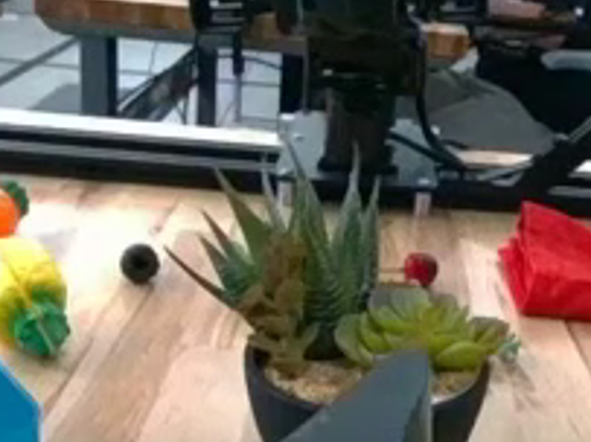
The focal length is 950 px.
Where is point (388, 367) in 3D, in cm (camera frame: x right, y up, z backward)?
(1.0, -1.6, -10.0)

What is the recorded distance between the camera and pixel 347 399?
0.299 feet

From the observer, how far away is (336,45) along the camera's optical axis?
0.751 metres

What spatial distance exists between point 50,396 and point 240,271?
0.128 metres

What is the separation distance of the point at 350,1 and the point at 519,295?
220 mm

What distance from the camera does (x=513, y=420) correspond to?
469 mm

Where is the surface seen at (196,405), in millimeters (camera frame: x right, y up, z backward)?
(-45, -90, -474)

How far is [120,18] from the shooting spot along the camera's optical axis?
1.958m

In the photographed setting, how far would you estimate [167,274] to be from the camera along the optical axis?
0.626 m

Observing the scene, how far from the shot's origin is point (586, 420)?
47.1 cm

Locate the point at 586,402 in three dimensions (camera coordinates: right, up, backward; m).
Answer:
(0.156, -0.098, -0.488)

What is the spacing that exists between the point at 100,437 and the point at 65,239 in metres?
0.253

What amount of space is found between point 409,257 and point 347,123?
0.180m

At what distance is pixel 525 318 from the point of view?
58.7 centimetres

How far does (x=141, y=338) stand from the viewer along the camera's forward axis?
1.772ft

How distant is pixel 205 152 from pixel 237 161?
37 millimetres

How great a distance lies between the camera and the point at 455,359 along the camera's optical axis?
376 mm

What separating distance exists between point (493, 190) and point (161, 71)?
5.651ft
